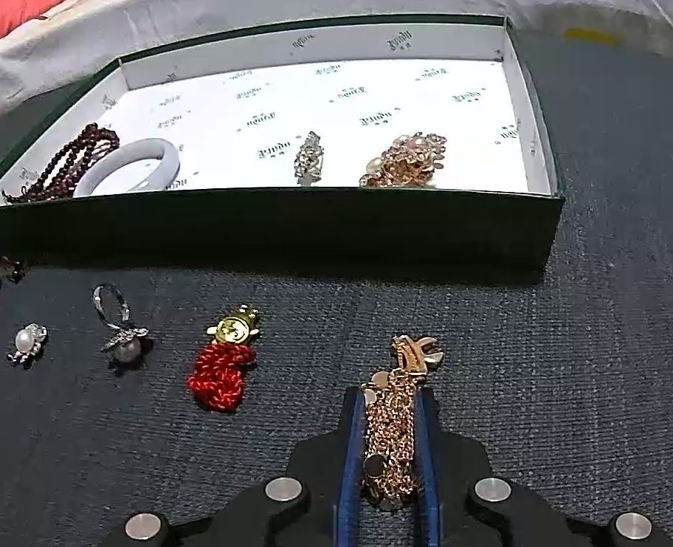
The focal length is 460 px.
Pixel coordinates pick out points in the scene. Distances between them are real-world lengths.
Between point (x=189, y=476) and point (x=414, y=390), the distance is 3.0in.
Looking through the camera, point (x=639, y=518) is about 2.2in away.
With point (x=414, y=390) set to zero depth, point (x=413, y=264) sits at 1.4in.
Looking at point (x=437, y=219) and point (x=189, y=476), the camera sits closer to point (x=189, y=476).
